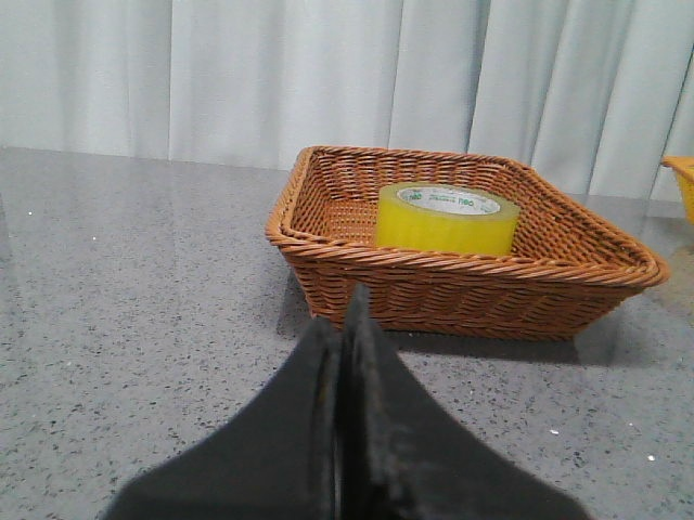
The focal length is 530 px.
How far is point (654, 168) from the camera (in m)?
0.786
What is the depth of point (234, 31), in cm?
72.3
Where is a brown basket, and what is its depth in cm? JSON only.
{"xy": [455, 286], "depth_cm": 31.0}
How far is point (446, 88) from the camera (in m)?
0.745
